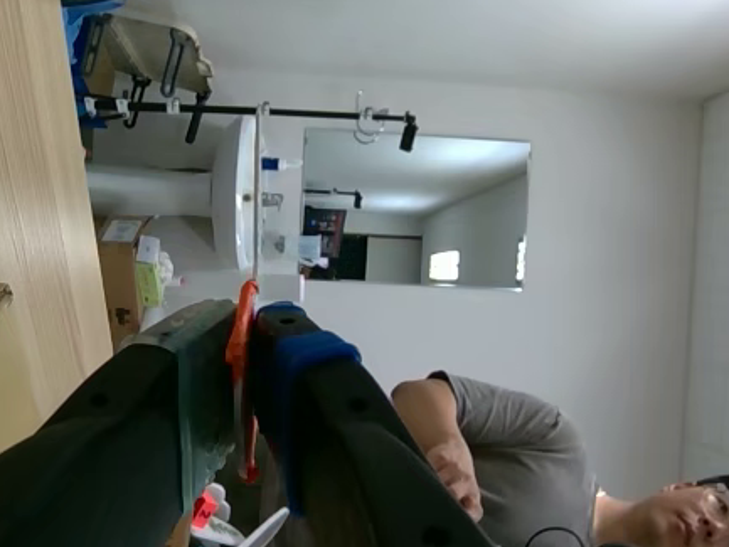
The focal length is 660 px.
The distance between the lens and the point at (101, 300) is 23.5in.
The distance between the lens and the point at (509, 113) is 101.6in.
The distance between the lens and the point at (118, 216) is 87.3in.
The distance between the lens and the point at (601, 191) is 103.0in.
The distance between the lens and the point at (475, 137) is 101.4in.
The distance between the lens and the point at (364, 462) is 3.0in.
